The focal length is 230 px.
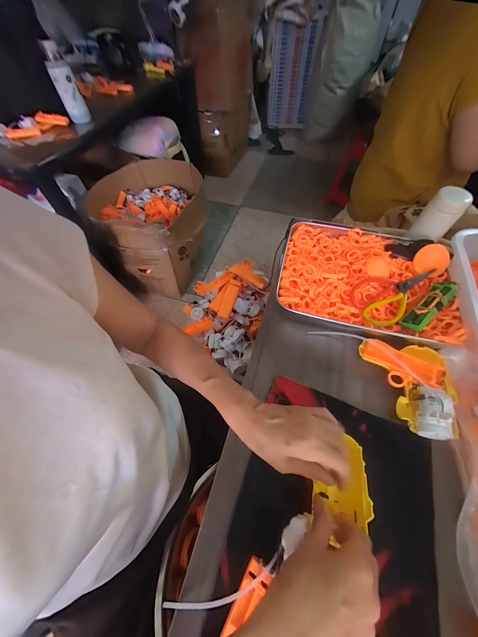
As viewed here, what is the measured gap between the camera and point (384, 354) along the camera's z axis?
378mm

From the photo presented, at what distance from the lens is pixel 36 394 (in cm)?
16.4

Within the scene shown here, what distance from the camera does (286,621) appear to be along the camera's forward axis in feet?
0.537

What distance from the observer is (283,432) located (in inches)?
9.95

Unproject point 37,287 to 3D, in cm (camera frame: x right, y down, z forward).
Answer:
(-15.3, -2.4, 17.5)

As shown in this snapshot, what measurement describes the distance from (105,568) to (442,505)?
44.7 centimetres

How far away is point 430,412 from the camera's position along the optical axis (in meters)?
0.312

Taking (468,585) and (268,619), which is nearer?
(268,619)

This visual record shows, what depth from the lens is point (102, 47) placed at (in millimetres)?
1362

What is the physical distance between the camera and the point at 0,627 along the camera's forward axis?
14.9 cm

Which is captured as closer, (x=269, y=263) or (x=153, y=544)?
(x=153, y=544)

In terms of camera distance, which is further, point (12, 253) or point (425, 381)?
point (425, 381)

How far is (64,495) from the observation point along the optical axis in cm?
18.1

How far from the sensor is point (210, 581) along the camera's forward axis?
0.254m

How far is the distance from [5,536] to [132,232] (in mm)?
1156

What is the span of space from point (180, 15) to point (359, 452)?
6.917 ft

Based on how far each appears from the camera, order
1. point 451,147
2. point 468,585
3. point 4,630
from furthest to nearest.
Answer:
point 451,147
point 468,585
point 4,630

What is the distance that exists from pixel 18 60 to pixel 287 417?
151.0cm

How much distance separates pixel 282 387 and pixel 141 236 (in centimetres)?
104.2

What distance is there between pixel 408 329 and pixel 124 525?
49.4 cm

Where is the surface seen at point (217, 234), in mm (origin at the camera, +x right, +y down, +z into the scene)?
(-166, -658, 1808)

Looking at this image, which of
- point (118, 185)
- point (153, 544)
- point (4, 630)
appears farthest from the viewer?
point (118, 185)

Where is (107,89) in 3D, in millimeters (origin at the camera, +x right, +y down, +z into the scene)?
(-688, -1201, 1203)
